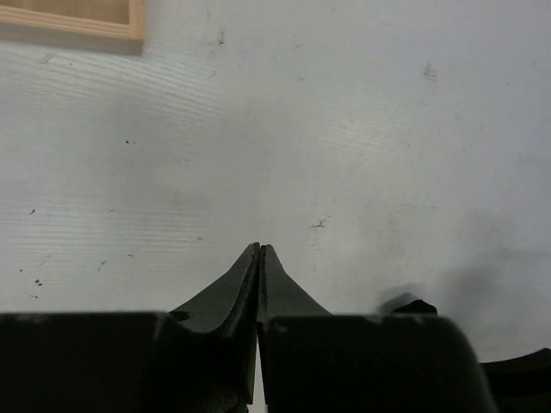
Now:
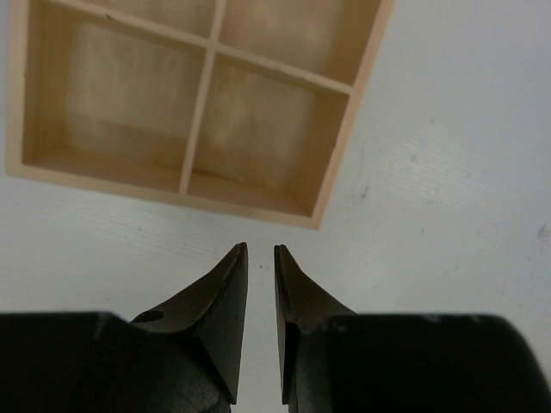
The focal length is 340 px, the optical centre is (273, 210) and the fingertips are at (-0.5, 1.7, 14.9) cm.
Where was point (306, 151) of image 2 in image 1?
out of view
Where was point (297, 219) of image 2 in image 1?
[111, 27]
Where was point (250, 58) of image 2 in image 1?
out of view
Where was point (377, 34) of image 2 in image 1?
out of view
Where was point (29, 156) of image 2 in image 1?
out of view
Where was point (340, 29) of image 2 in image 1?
out of view
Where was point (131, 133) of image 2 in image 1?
out of view
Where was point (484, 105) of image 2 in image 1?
out of view
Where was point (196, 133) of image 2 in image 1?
out of view
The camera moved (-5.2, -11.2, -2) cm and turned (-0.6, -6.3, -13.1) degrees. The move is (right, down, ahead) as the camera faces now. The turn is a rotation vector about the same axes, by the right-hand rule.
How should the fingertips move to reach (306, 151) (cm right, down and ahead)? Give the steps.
In image 1: out of view, so can't triangulate
Depth ≈ 22.6 cm
Right of the camera = (x - centre x) × depth / focal length = (306 - 273) × 22.6 / 340 = 2.2 cm
Down from the camera = (y - centre y) × depth / focal length = (151 - 210) × 22.6 / 340 = -3.9 cm
Offset = (right, down, depth) - fingertips = (2.2, -3.9, 22.6) - (-0.5, 1.7, 14.9) = (2.7, -5.6, 7.7) cm
Between the fingers? no
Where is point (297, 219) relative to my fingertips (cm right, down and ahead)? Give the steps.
In image 1: (111, 27)
Lens distortion: small
With the camera's turn undone = (111, 27) rotated by (0.6, 6.3, 13.1) degrees = (197, 3)
Disparity in y = 3 - 219 = -216 px
Pixels from centre = 3 - 210 = -207 px
Depth = (focal length × move down - pixels from centre × move ahead) / disparity = (340 × (-11.2) - (-207) × (-2)) / (-216) = (-3808 - 414) / (-216) = -4222 / (-216) = 19.5 cm
Right of the camera = (x - centre x) × depth / focal length = (297 - 273) × 19.5 / 340 = 1.4 cm
Down from the camera = (y - centre y) × depth / focal length = (219 - 210) × 19.5 / 340 = 0.5 cm
Offset = (right, down, depth) - fingertips = (1.4, 0.5, 19.5) - (-0.5, 1.7, 14.9) = (1.9, -1.2, 4.6) cm
Between the fingers? no
